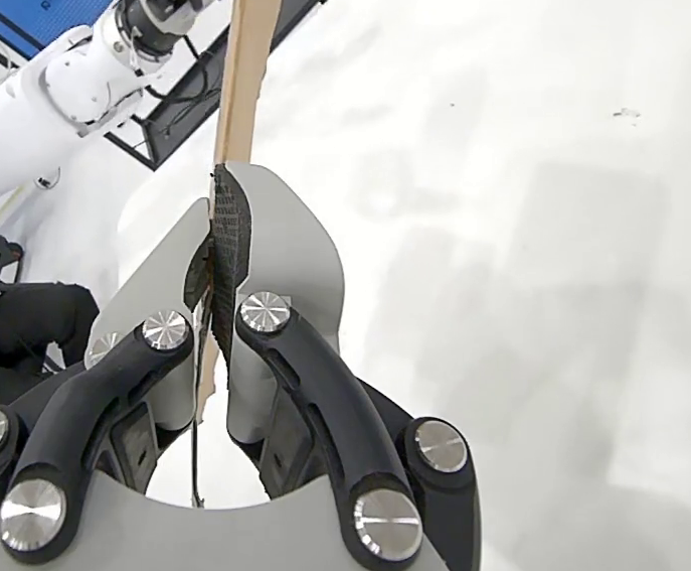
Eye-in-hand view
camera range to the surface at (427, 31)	428 mm
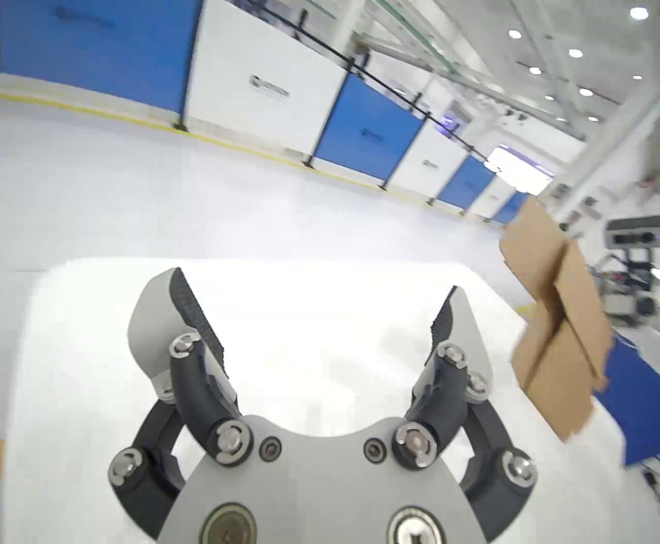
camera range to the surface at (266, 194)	1908 mm
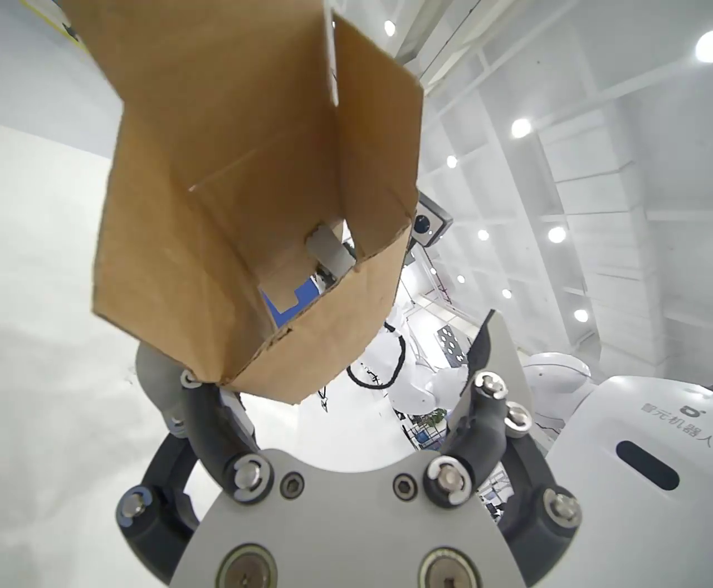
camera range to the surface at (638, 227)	5716 mm
